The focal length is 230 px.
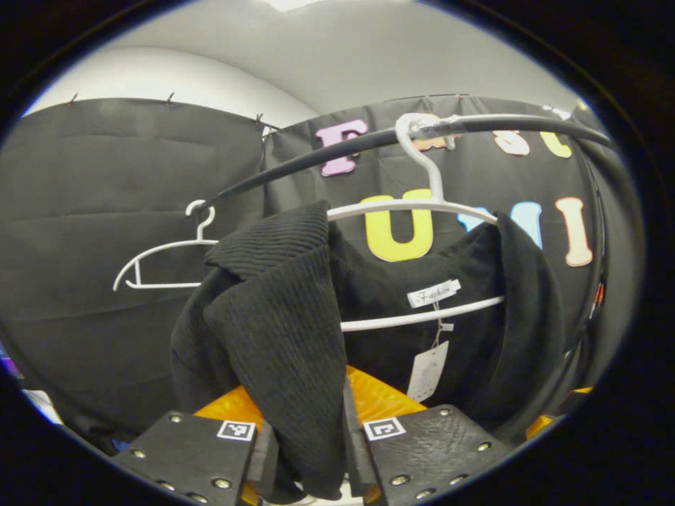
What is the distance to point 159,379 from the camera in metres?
0.52

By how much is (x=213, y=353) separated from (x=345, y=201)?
0.96 meters

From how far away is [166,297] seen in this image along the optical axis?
0.64 metres

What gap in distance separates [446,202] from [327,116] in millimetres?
1307

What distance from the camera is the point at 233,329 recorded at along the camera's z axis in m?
0.09

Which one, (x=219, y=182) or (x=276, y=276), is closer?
(x=276, y=276)

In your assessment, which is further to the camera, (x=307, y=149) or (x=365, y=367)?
(x=307, y=149)

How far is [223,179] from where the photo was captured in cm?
97.6

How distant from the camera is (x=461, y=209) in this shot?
0.542 feet

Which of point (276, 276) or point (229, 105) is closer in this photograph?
point (276, 276)

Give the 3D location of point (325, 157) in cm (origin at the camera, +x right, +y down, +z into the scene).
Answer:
(-0.9, -11.5, 21.8)

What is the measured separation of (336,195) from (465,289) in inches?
36.41

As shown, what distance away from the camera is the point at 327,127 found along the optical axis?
110.3cm

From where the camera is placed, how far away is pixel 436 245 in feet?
2.58

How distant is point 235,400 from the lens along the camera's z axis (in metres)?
0.08

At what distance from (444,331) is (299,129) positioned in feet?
4.69

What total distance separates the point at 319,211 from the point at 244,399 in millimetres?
121

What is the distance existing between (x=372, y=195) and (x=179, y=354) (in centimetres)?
94.5

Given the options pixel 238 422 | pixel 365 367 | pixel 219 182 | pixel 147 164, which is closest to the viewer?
pixel 238 422

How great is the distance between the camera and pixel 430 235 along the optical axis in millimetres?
788

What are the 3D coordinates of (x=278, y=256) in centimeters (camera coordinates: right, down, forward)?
(-2.7, 0.2, 10.0)

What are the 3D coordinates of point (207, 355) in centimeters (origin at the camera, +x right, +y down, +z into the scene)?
(-8.3, 7.7, 11.5)

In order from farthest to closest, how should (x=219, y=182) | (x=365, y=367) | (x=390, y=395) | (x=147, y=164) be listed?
1. (x=219, y=182)
2. (x=147, y=164)
3. (x=365, y=367)
4. (x=390, y=395)
